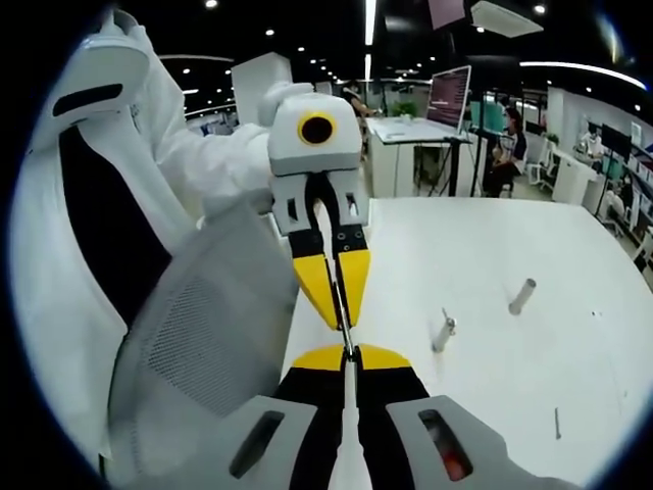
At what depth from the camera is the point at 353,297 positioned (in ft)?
0.415

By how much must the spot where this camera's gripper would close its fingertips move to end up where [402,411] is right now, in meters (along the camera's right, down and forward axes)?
(0.016, -0.011, -0.073)

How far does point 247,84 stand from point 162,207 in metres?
4.633

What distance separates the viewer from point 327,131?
0.463ft

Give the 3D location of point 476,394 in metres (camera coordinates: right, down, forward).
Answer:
(0.167, 0.176, 0.181)

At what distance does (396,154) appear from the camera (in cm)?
190.9

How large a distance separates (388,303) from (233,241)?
0.250 meters

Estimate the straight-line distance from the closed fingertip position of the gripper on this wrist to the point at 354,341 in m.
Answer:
0.163

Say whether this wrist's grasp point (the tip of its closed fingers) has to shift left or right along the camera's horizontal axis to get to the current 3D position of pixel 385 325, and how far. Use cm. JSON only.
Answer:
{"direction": "right", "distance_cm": 6.0}

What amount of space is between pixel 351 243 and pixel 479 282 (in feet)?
0.989

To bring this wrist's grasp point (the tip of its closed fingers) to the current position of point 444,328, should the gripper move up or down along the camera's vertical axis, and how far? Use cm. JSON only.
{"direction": "down", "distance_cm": 2.6}

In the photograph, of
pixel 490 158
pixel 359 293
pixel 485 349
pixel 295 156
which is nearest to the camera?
pixel 359 293

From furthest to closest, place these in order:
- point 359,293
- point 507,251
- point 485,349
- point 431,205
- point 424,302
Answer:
point 431,205, point 507,251, point 424,302, point 485,349, point 359,293

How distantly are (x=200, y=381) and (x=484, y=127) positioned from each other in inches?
82.82

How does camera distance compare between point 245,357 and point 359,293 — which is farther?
point 245,357

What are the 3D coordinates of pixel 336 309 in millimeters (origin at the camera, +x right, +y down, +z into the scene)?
(-2, 35, 125)

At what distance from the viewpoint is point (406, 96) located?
13.367 ft

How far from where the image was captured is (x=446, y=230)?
0.451 meters

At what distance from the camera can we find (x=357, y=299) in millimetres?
126

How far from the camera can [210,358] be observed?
0.203 meters

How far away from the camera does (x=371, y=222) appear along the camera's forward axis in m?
0.511

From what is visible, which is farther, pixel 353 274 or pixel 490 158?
pixel 490 158

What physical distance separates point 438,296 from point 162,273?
388mm

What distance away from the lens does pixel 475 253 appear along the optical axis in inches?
14.87

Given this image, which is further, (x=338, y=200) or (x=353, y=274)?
(x=338, y=200)

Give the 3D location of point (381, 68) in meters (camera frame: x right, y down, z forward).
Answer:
(0.998, -4.402, 3.834)

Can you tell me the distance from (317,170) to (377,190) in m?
2.182
